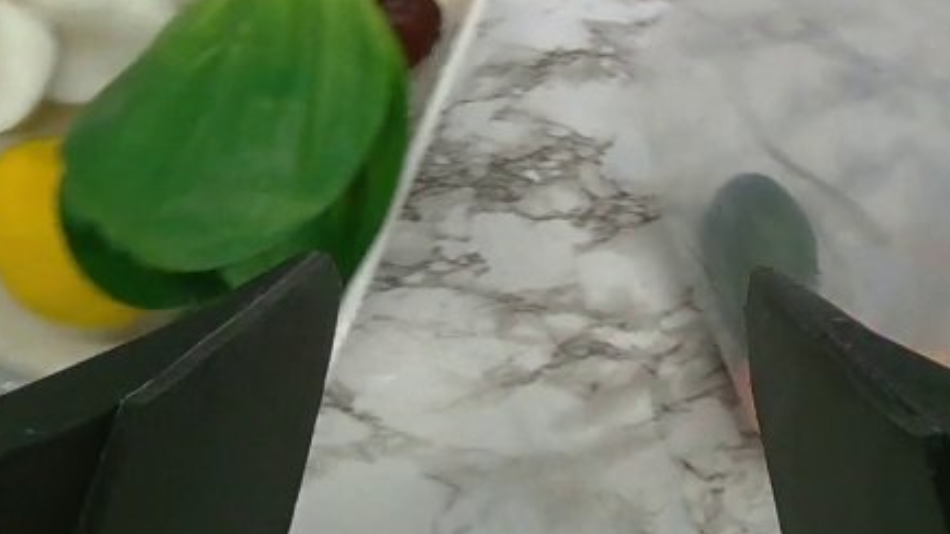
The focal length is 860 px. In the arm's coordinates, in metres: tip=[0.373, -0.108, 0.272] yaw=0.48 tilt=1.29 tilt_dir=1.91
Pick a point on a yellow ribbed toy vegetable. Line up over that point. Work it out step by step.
Yellow ribbed toy vegetable: at (14, 201)
Spot straight below the gripper: (298, 425)
Offset right in the image ~ -0.111 m
Offset up in the image ~ 0.064 m
Image right, in the arm's axes = (cos(yaw), sin(yaw)) = (cos(0.48), sin(0.48)) = (0.887, 0.462)
Image up, in the arm's axes = (-sin(yaw), cos(yaw)) = (-0.462, 0.887)
Move = offset right * image right + offset up * image up = -0.111 * (0.887, 0.462) + 0.064 * (-0.462, 0.887) = (-0.128, 0.005) m
New position = tip + move = (0.373, -0.108) + (-0.128, 0.005) = (0.245, -0.103) m
Length of the move = sqrt((-0.128)**2 + 0.005**2) = 0.128 m
Lined up to begin with (within 0.02 m)? 0.128 >= 0.02, so no
